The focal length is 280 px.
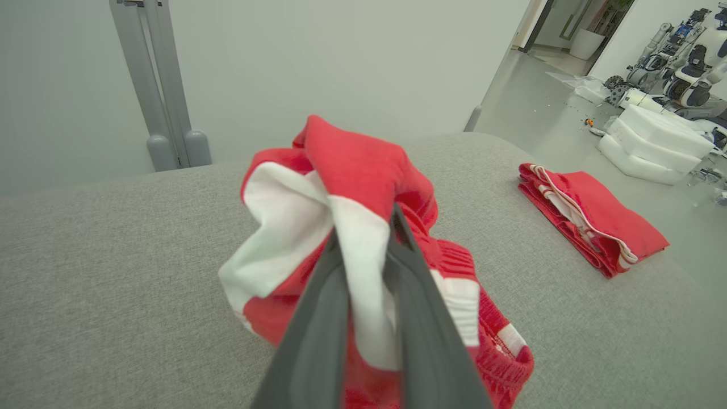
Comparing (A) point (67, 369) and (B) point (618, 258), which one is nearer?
(A) point (67, 369)

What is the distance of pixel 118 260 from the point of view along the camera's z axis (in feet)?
0.67

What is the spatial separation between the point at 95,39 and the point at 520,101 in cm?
264.6

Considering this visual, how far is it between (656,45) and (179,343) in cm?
418.6

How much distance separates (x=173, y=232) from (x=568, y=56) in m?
5.36

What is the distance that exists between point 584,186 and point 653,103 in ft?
8.06

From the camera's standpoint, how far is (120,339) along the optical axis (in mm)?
166

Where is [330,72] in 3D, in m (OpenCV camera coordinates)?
(-0.075, -0.287, 0.644)

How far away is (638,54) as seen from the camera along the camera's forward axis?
283.4 cm

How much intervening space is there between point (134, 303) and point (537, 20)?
485.4cm

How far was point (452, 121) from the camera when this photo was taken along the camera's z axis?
3.379 feet

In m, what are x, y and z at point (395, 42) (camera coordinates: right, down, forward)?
(0.080, -0.379, 0.684)

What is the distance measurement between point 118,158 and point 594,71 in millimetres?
4522

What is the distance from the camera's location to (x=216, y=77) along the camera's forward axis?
52.5 cm

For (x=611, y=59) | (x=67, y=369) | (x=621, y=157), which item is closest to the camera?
(x=67, y=369)

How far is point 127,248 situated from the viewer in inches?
8.43

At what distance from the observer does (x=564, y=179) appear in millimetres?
397

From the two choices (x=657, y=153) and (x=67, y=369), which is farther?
(x=657, y=153)

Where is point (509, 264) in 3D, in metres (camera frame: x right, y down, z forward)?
(0.152, 0.072, 0.284)

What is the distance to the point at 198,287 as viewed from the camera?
201 millimetres

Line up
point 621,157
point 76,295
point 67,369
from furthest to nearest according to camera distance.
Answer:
point 621,157, point 76,295, point 67,369

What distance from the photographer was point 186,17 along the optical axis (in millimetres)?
443

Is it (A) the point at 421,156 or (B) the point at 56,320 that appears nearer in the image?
(B) the point at 56,320
